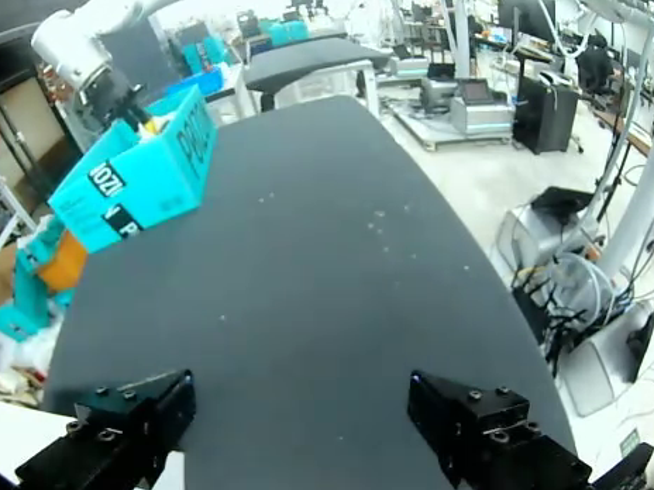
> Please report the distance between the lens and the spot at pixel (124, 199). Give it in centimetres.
Depth: 43.7 centimetres.
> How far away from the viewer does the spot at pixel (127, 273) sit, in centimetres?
41.8 centimetres.
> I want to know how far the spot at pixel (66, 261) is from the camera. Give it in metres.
Approximately 1.154 metres.
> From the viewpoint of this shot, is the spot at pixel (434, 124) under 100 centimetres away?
No.
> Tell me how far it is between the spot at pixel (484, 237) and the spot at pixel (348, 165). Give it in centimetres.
About 106.1 centimetres.
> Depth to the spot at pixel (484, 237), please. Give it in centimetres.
Its depth is about 128.9 centimetres.
